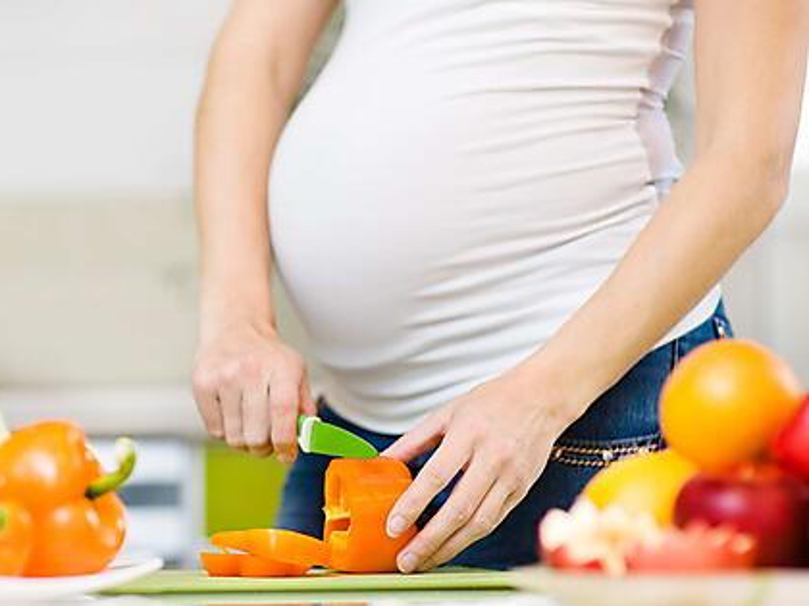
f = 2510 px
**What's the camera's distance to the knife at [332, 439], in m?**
1.938 metres

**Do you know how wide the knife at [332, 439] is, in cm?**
2.3 centimetres

